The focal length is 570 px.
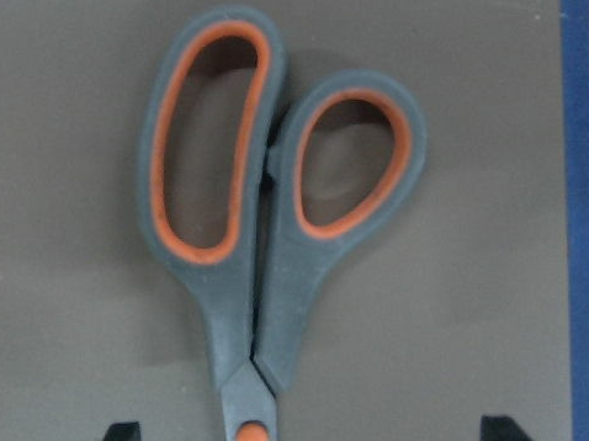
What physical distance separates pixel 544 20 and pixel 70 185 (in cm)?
14.5

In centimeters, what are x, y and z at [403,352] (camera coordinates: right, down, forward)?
(3.4, 4.1, 17.8)

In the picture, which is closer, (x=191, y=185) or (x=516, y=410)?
(x=191, y=185)

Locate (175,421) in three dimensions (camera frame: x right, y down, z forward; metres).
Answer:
(-0.036, 0.060, 0.169)

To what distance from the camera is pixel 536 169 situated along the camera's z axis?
0.18 metres

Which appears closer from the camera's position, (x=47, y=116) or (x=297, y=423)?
(x=47, y=116)

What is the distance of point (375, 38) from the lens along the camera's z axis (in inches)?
6.51

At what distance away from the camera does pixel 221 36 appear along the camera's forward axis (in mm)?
155

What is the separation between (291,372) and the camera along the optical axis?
0.17 m

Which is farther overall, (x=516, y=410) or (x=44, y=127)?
(x=516, y=410)

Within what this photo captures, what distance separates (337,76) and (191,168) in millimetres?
48

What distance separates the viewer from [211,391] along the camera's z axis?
170mm

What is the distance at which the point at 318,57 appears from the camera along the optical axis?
0.16 meters

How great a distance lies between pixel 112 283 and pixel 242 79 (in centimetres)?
6.9

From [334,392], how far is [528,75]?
11.2cm

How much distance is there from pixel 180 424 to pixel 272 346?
3.7 centimetres

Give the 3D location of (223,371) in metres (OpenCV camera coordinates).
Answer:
(-0.020, 0.043, 0.163)

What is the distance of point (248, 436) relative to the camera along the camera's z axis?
0.17 metres

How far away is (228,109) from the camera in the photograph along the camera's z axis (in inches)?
6.32

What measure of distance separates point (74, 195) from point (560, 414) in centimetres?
16.7

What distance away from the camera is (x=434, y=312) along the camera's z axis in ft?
0.58
